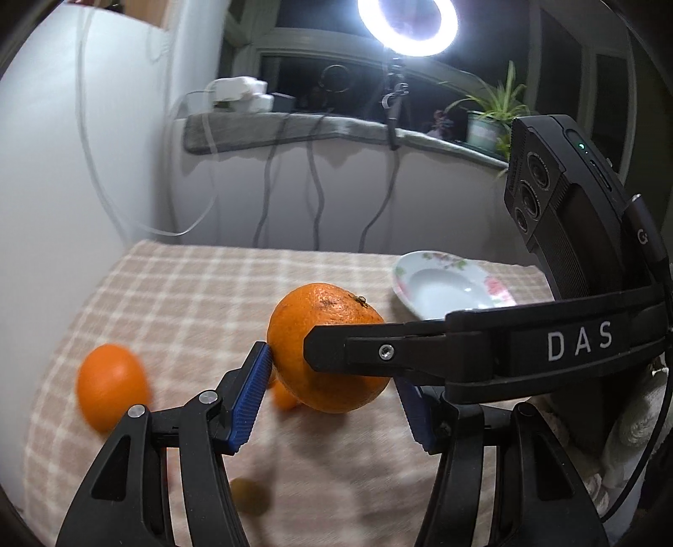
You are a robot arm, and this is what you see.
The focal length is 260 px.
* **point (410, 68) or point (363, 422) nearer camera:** point (363, 422)
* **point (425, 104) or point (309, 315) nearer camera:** point (309, 315)
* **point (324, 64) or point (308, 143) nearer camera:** point (308, 143)
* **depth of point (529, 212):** 10.4 cm
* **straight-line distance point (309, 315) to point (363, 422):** 12.3 cm
